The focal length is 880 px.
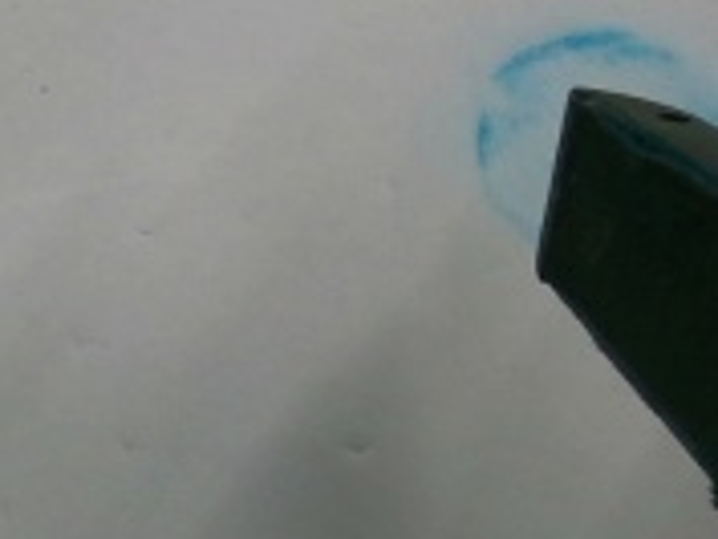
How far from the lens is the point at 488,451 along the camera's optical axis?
5.46 inches

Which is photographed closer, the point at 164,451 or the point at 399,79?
the point at 164,451

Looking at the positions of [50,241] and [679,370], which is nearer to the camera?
[679,370]

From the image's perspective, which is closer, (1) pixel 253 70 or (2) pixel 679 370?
(2) pixel 679 370

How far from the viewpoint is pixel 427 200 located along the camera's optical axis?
0.159m

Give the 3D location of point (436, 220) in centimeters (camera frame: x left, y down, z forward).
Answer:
(-1.2, -0.9, 15.7)

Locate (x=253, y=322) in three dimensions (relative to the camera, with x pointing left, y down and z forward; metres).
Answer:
(0.018, 0.009, 0.150)

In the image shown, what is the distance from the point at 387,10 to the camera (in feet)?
0.590

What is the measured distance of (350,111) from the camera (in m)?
0.169

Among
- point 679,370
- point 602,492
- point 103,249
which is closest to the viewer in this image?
point 679,370

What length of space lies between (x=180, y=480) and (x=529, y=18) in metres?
0.108

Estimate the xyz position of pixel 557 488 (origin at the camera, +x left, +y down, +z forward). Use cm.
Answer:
(-2.7, 3.1, 13.6)

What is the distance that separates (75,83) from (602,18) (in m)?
0.105

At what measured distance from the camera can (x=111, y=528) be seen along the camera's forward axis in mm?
135

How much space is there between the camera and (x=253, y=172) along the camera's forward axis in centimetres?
16.4

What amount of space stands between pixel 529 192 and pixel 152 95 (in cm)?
7.5

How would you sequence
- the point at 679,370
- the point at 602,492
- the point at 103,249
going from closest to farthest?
1. the point at 679,370
2. the point at 602,492
3. the point at 103,249

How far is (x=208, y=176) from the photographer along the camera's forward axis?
164 millimetres

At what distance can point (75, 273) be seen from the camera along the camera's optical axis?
0.156 meters

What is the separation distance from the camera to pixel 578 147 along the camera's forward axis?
0.335 feet

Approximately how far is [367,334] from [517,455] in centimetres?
2.9

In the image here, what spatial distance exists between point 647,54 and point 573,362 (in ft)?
0.204

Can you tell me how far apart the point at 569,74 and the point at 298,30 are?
0.172 ft
